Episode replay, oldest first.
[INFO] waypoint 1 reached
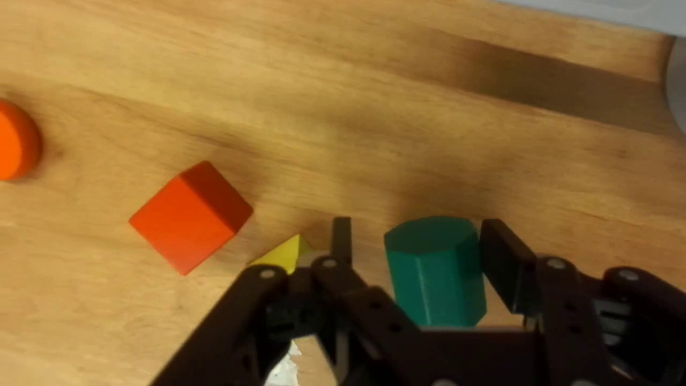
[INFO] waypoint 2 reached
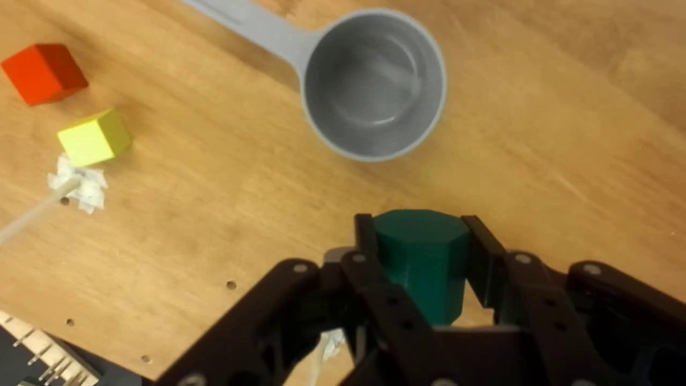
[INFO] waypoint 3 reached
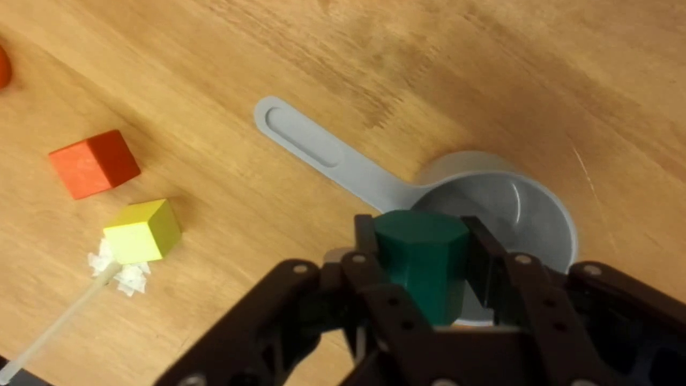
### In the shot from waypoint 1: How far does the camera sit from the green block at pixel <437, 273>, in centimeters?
14.8

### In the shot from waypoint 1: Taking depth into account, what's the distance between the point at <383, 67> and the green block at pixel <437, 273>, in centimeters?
8.6

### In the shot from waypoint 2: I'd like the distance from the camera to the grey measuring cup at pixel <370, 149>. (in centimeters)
25.7

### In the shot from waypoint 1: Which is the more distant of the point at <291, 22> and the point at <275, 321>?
point at <291, 22>

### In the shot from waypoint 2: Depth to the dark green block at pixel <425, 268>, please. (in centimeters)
14.0

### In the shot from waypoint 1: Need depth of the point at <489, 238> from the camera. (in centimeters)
15.9

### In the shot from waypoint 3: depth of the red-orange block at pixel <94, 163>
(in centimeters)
23.8

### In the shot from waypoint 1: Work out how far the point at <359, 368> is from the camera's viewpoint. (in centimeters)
8.6

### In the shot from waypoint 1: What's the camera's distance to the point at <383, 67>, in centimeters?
16.4

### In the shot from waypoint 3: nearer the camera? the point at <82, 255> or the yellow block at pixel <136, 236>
yellow block at pixel <136, 236>

